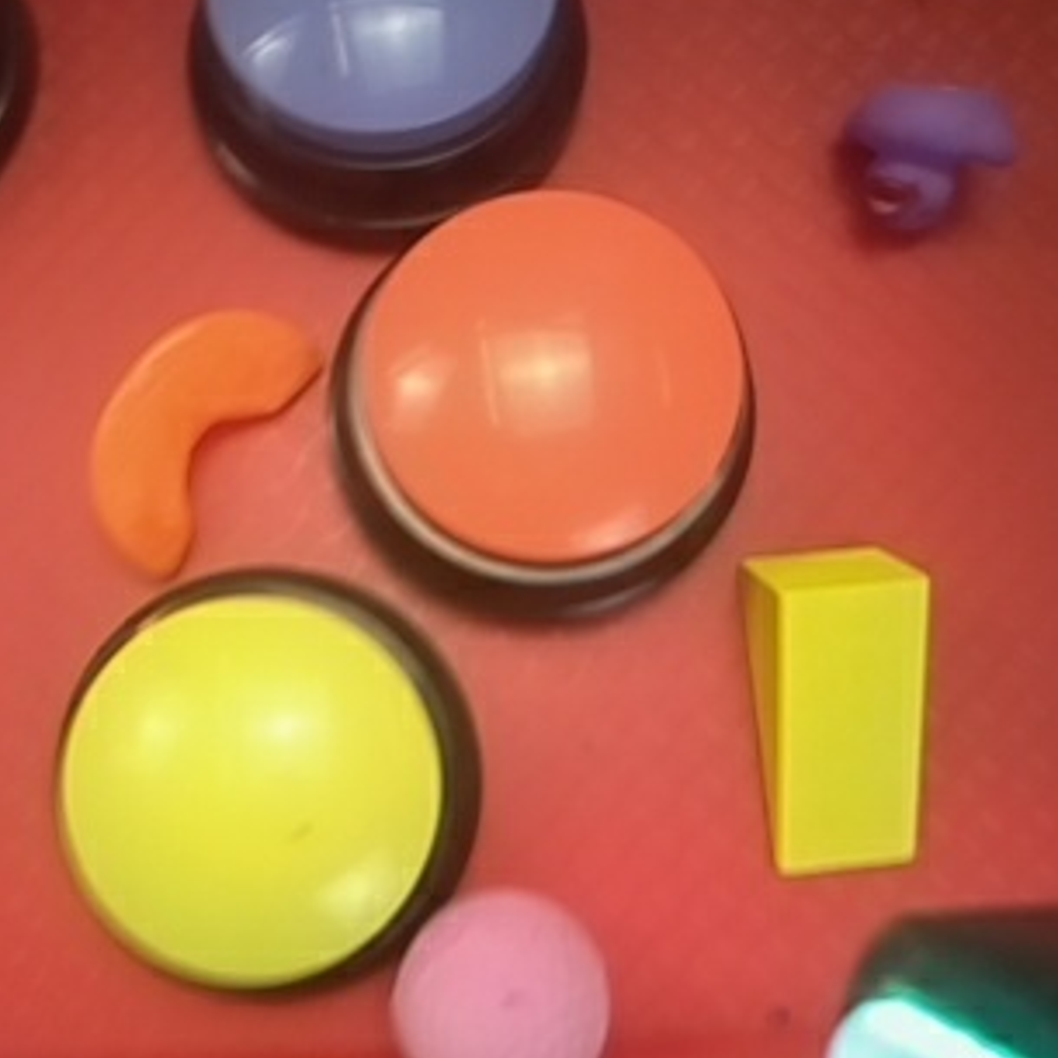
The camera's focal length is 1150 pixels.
**If paper is unrolled rightward across the image from beyond both, which of the yellow button at pixel <258, 782> or the yellow wedge vanishes under it first?
A: the yellow wedge
B: the yellow button**
B

**Claim one: the yellow wedge sits left of the yellow button at pixel <258, 782>. Claim two: the yellow wedge sits right of the yellow button at pixel <258, 782>. Which claim is false, the first claim or the second claim?
A: the second claim
B: the first claim**
B

